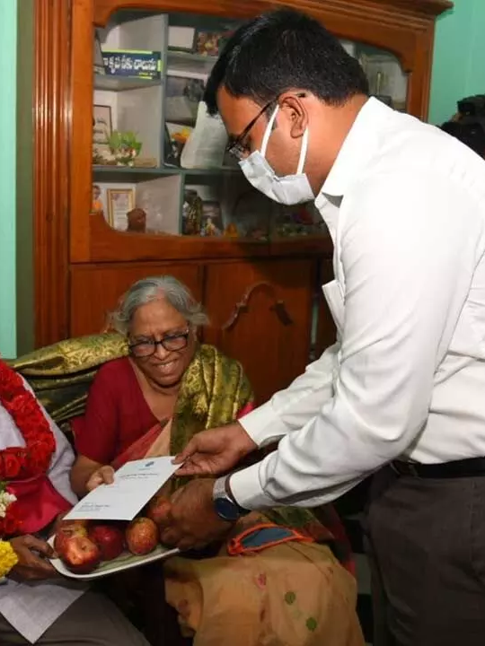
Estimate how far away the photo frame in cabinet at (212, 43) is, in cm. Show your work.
Endpoints: (195, 34), (231, 34)
True size ≈ 12.8 cm
Size in pixels = 231 - 195 = 36 px
Focal length ≈ 790 px
Distance = focal length * true size / size in pixels = 790 * 12.8 / 36 = 280.9 cm
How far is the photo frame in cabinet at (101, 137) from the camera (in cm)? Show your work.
Endpoints: (102, 104), (102, 163)
True size ≈ 20.7 cm
Size in pixels = 163 - 104 = 59 px
Distance = focal length * true size / size in pixels = 790 * 20.7 / 59 = 277.2 cm
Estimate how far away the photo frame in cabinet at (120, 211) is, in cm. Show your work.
Endpoints: (120, 187), (120, 230)
True size ≈ 16.1 cm
Size in pixels = 230 - 187 = 43 px
Distance = focal length * true size / size in pixels = 790 * 16.1 / 43 = 295.8 cm
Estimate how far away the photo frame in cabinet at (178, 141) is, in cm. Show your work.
Endpoints: (178, 123), (171, 165)
True size ≈ 15.5 cm
Size in pixels = sqrt((178 - 171)^2 + (165 - 123)^2) = 43 px
Distance = focal length * true size / size in pixels = 790 * 15.5 / 43 = 284.8 cm
